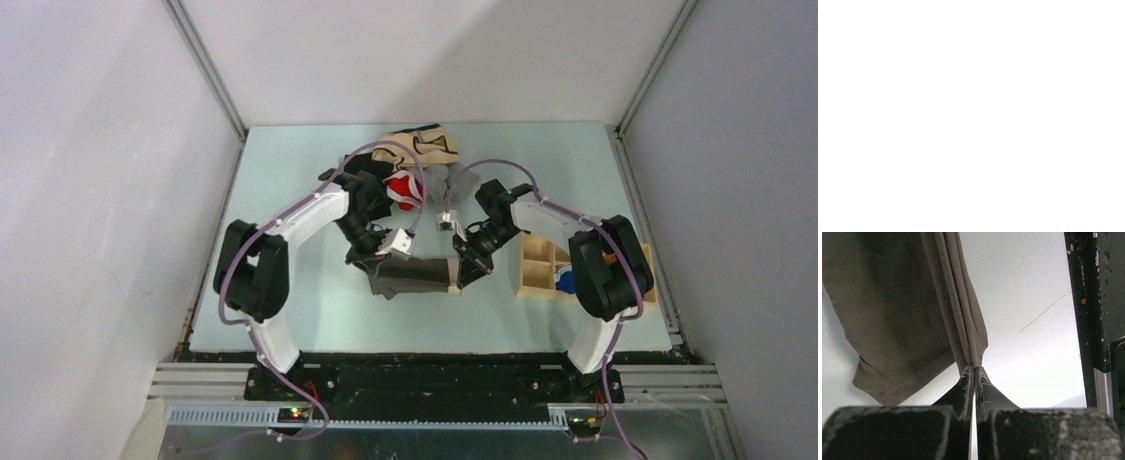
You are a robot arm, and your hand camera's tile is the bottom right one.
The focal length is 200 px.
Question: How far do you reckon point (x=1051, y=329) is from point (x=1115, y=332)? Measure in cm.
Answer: 9.3 cm.

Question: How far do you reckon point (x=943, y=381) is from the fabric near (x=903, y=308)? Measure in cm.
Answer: 8.8 cm.

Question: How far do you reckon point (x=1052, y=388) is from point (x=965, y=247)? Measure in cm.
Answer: 20.0 cm.

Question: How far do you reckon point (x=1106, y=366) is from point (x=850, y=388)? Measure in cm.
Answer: 31.4 cm.

